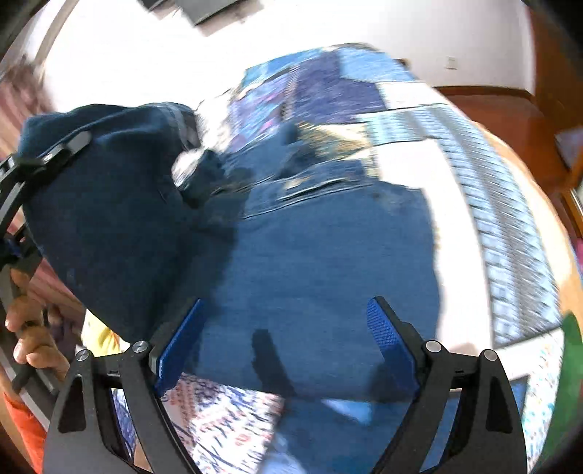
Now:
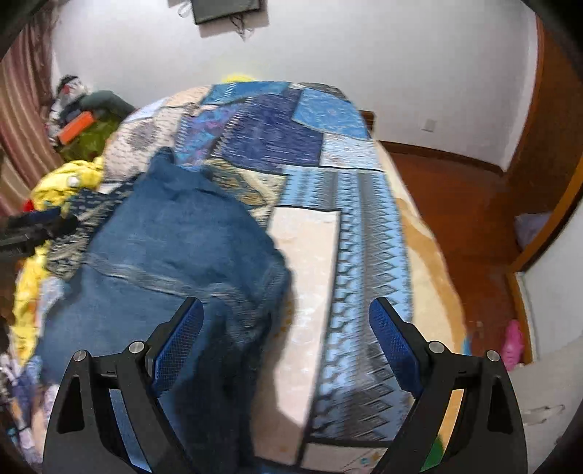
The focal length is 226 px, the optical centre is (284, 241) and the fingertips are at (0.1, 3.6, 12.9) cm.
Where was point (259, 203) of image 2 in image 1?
[356, 148]
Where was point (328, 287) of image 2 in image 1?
[462, 197]
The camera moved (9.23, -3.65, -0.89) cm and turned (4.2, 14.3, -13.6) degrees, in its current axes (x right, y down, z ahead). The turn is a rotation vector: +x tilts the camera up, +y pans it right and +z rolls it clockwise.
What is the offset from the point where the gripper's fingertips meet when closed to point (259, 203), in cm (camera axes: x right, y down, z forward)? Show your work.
Same point in image 1: (356, 148)
Lens distortion: too large to triangulate
Depth by eye ≈ 33.5 cm
Right of the camera = (x - centre x) × depth / focal length = (259 - 284) × 33.5 / 226 = -3.7 cm
Down from the camera = (y - centre y) × depth / focal length = (203 - 241) × 33.5 / 226 = -5.6 cm
From the fingertips = (right, down, depth) - fingertips = (-3.7, -5.6, 33.5) - (0.1, 3.6, 12.9) = (-3.8, -9.2, 20.6) cm
Between the fingers? no
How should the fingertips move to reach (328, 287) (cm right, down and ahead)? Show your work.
Same point in image 1: (462, 197)
Lens distortion: too large to triangulate
Depth by eye ≈ 22.5 cm
Right of the camera ≈ 4.5 cm
Down from the camera ≈ 4.8 cm
From the fingertips = (right, down, depth) - fingertips = (4.5, 4.8, 22.5) - (0.1, 3.6, 12.9) = (4.4, 1.2, 9.6) cm
Between the fingers? no
